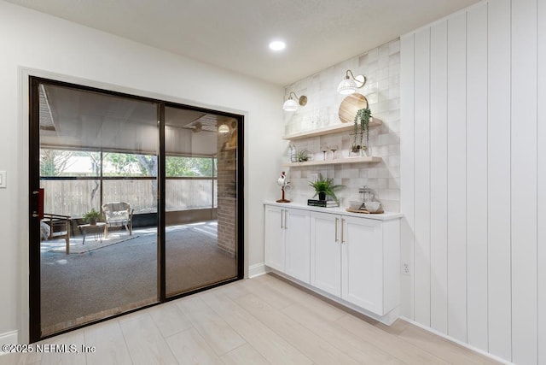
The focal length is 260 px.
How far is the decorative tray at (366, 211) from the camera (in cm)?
244.8
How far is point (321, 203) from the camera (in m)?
2.90
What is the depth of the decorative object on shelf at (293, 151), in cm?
348.8
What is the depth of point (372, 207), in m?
2.42
